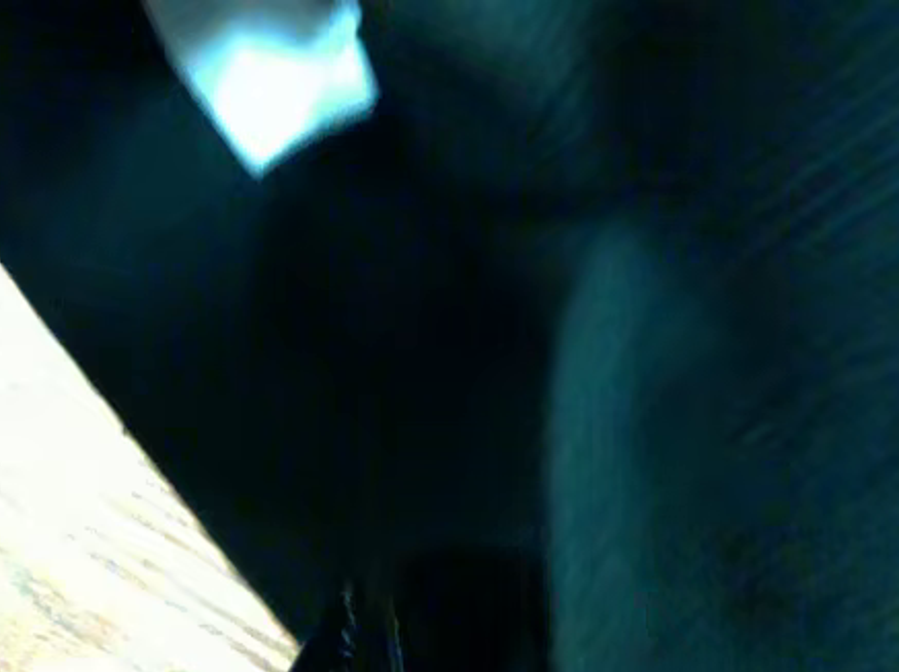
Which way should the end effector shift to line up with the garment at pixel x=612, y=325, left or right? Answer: Going by the photo, right.
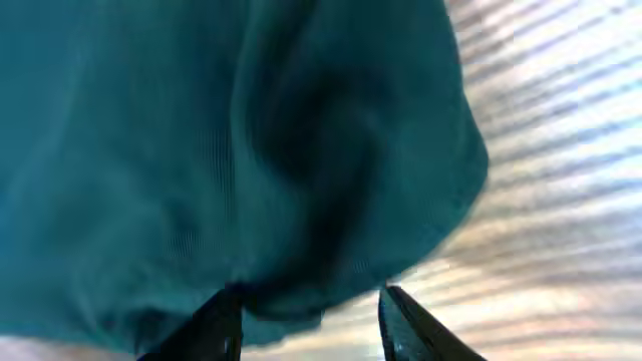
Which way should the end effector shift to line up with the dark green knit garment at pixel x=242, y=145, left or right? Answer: Going by the photo, left.
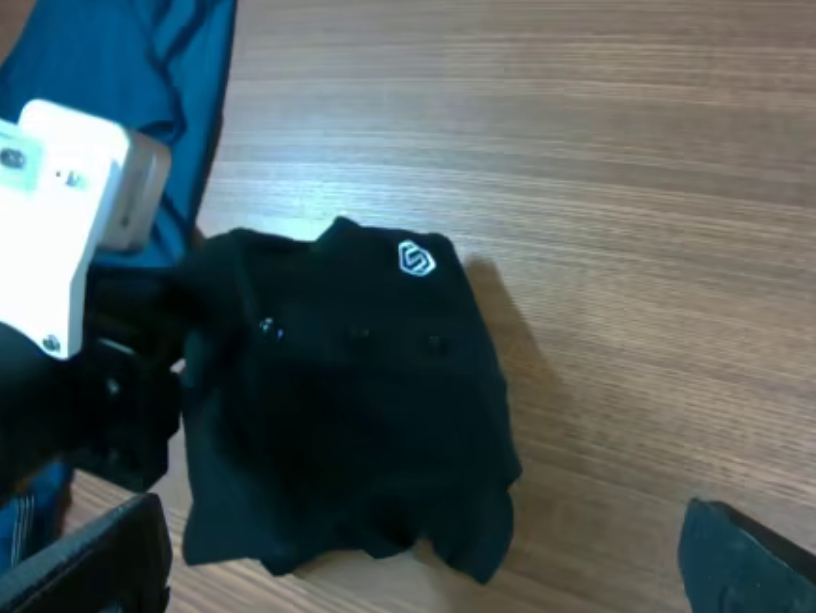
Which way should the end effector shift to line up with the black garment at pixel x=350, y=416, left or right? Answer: Going by the photo, left.
